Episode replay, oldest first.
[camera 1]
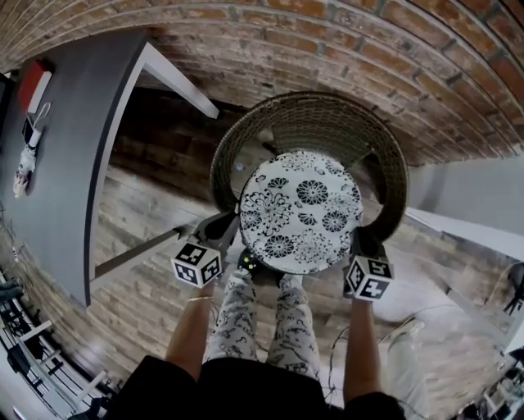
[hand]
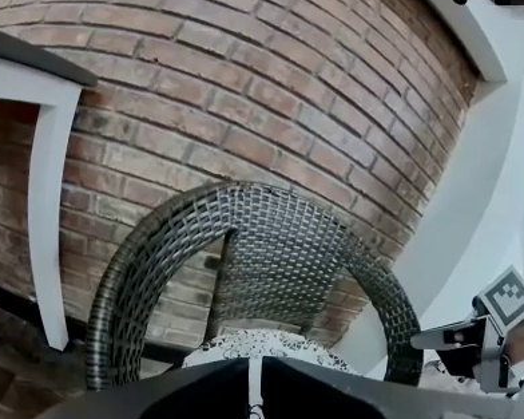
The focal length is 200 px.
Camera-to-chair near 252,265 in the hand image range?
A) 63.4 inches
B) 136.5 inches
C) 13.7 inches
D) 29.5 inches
C
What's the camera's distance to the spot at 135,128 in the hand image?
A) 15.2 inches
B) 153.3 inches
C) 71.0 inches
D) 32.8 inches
A
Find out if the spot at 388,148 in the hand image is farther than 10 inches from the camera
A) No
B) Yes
B
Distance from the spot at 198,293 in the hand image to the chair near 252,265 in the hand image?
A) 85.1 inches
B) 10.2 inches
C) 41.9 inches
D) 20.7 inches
B
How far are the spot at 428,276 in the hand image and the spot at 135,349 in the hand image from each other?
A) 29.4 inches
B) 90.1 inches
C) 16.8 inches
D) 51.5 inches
A
